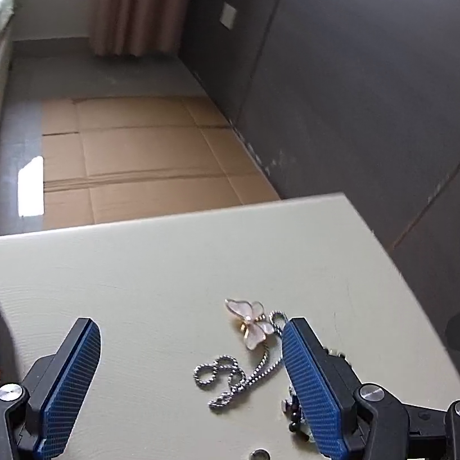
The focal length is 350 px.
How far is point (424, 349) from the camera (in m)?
0.250
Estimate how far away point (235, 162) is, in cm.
111.2
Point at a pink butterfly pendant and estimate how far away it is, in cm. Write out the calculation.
Position in the image: (256, 325)
Edges: (241, 300), (263, 342)
Apparent size = √((263 − 241)² + (342 − 300)²) = 47 px
Physical size ≈ 3.5 cm
Distance from the camera = focal length × physical size ÷ apparent size = 350 × 3.5 ÷ 47 = 26.1 cm
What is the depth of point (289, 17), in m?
0.840
